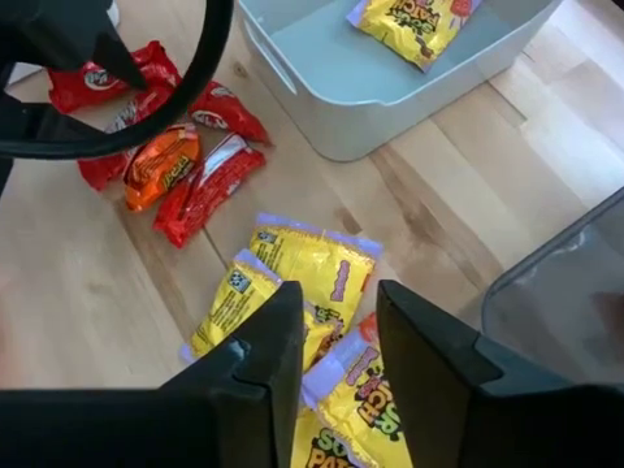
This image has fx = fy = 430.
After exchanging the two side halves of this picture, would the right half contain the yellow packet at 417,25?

No.

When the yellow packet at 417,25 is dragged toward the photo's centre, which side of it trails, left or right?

Right.

